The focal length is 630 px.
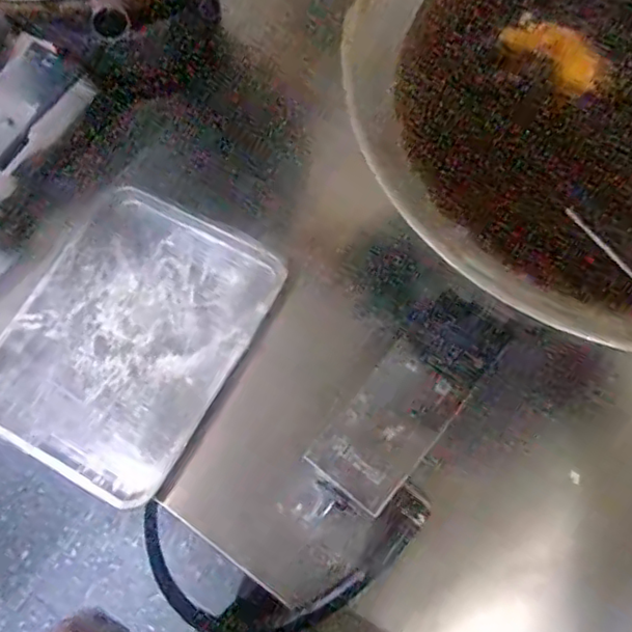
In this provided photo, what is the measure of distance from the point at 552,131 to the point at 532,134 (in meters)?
0.017

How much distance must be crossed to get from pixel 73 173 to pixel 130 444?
14.97 inches

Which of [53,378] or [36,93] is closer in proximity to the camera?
[53,378]

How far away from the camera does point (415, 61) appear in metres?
0.561

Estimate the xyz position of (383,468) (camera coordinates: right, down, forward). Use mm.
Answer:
(60, 139, 575)

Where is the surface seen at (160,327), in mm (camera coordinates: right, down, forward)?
(-171, 13, 679)

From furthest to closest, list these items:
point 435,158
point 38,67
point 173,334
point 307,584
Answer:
point 38,67 → point 173,334 → point 307,584 → point 435,158

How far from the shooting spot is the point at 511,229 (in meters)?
0.534

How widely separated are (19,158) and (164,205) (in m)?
0.194

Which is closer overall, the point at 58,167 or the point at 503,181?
the point at 503,181

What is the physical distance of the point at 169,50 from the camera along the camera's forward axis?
0.812 meters

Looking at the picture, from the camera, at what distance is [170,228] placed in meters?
0.727

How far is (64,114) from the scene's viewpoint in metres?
0.783

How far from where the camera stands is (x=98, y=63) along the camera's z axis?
784 millimetres

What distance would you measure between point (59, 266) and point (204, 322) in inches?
7.32

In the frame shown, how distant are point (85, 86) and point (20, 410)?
41.4 cm

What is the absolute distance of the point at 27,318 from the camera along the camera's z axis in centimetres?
68.2

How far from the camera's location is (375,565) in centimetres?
58.2

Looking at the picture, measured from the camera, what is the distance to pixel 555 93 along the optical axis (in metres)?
0.574

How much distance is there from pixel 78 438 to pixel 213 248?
255 millimetres

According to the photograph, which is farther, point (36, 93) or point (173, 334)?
point (36, 93)

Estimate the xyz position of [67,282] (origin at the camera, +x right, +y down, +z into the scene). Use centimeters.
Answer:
(-27.9, -3.7, 69.3)

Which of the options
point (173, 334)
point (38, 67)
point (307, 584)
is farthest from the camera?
point (38, 67)
